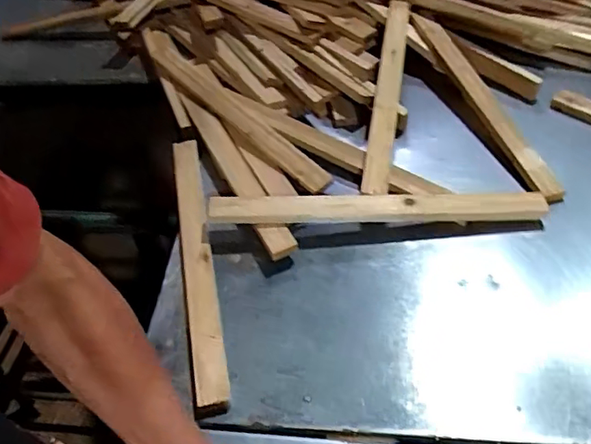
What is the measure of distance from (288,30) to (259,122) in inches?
9.29

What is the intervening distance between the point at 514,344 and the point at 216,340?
374 mm

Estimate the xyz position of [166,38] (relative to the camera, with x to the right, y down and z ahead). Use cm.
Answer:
(-28.5, -40.4, 117.5)

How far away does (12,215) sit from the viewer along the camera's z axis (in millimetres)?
356

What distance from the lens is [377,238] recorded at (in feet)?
2.611

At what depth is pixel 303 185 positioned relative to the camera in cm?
84.2

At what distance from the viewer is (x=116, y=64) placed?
121.8cm

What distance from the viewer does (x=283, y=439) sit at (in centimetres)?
61.0

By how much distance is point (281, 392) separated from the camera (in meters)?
0.638

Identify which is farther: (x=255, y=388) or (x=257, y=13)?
(x=257, y=13)

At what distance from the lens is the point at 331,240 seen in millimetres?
796

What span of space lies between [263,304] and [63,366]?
0.319 m

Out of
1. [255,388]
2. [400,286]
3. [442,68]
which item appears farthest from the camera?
[442,68]

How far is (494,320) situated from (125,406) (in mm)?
468

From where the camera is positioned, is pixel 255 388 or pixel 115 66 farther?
pixel 115 66

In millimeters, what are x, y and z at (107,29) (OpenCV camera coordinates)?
(-446, -456, 1267)

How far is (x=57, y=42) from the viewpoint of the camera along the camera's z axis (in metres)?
1.366

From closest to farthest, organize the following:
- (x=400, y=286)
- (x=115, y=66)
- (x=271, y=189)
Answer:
(x=400, y=286), (x=271, y=189), (x=115, y=66)

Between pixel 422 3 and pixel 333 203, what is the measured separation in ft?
1.798

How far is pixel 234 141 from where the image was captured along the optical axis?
909mm

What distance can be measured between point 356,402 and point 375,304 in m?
0.139

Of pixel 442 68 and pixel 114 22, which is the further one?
pixel 114 22

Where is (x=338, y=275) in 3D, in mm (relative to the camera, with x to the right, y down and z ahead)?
(61, 76, 754)
